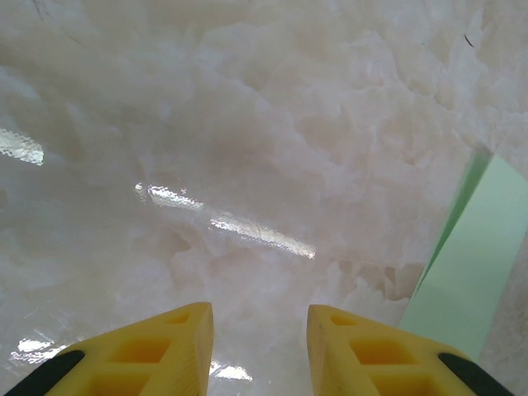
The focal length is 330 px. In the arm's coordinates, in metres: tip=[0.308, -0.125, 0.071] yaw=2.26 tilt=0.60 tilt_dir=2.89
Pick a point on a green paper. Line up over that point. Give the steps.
Green paper: at (454, 303)
Where the gripper would land: (197, 263)
Offset right in the image ≈ 0.186 m
Offset up in the image ≈ -0.055 m
Image right, in the arm's axes = (cos(yaw), sin(yaw)) = (cos(2.26), sin(2.26)) = (-0.636, 0.772)
Image up, in the arm's axes = (-sin(yaw), cos(yaw)) = (-0.772, -0.636)
Move = offset right × image right + offset up × image up = 0.186 × (-0.636, 0.772) + (-0.055) × (-0.772, -0.636) = (-0.076, 0.179) m
Goal = tip + move = (0.308, -0.125) + (-0.076, 0.179) = (0.232, 0.054) m
Length of the move = √((-0.076)² + 0.179²) = 0.194 m
Lined up already (within 0.02 m)? 0.194 ≥ 0.02, so no
